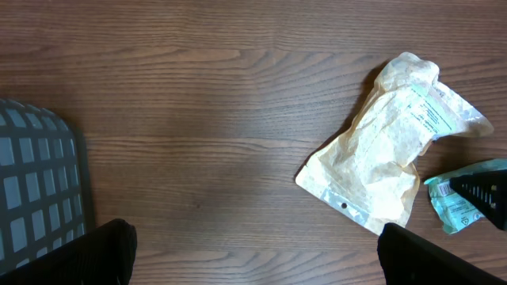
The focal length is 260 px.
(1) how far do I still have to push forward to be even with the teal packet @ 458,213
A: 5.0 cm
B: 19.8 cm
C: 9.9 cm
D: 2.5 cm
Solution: B
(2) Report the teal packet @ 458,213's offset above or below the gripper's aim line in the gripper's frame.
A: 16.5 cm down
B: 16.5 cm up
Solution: A
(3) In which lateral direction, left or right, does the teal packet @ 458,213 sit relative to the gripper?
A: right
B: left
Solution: A
